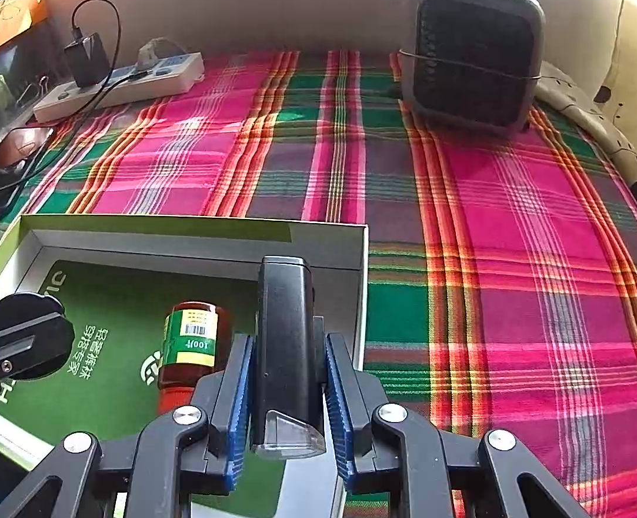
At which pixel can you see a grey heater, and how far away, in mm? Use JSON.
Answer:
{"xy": [475, 54], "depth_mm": 229}

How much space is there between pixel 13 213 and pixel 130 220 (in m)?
0.194

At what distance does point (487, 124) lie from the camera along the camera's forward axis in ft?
0.877

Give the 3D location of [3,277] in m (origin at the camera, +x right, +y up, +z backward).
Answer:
(-0.218, -0.014, -0.181)

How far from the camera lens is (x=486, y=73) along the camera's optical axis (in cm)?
23.6

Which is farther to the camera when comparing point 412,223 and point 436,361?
point 412,223

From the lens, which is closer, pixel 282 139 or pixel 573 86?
pixel 282 139

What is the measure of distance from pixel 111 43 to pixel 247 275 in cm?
53.9

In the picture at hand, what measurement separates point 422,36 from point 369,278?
0.196 m

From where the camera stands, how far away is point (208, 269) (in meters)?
0.198

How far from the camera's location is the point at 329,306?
0.593 feet

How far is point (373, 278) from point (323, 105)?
7.87 inches

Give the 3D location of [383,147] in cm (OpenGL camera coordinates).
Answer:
(5.2, 8.7, -27.1)

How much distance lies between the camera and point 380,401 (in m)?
0.085

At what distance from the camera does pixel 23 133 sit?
0.315m

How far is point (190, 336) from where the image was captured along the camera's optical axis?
0.460 ft

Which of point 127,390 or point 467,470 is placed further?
point 127,390

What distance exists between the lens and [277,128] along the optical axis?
0.962ft
